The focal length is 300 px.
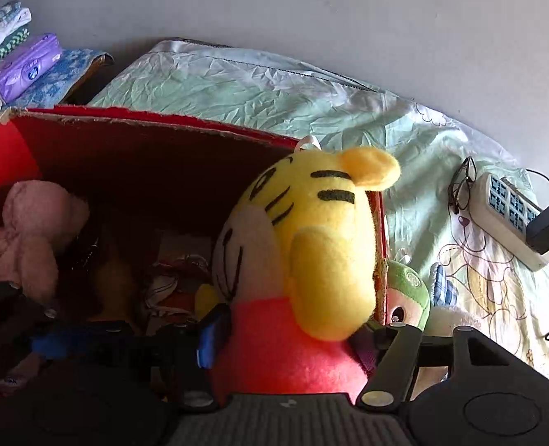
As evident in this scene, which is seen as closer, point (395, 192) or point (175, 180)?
point (175, 180)

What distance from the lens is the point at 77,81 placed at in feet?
1.317

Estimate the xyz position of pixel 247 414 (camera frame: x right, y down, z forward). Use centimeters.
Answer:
(-0.6, 3.8, 5.2)

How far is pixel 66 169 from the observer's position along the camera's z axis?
0.724 feet

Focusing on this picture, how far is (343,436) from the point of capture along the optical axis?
0.149 feet

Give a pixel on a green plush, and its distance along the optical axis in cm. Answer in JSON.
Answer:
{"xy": [410, 297], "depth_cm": 20.4}

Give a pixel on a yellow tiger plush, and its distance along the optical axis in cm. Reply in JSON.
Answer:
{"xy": [311, 231], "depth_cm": 10.4}

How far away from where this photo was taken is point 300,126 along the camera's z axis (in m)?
0.383

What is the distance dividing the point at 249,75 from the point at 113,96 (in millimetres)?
203

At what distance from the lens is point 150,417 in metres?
0.048

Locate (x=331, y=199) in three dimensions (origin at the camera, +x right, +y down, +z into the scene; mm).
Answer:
(21, -9, 113)

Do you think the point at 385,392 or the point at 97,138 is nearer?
the point at 385,392

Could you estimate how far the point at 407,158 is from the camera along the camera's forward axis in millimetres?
391

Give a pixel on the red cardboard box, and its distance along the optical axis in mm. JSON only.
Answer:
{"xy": [134, 145], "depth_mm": 191}

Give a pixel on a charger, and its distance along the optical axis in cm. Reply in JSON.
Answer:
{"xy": [547, 228], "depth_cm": 28.1}

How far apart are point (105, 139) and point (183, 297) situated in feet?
0.416

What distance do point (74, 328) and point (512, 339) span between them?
0.430 meters

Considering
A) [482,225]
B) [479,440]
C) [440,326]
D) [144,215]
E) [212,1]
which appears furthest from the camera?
[212,1]

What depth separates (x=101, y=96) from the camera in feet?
1.194

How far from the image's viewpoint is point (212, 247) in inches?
9.50

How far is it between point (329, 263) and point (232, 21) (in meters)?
0.508
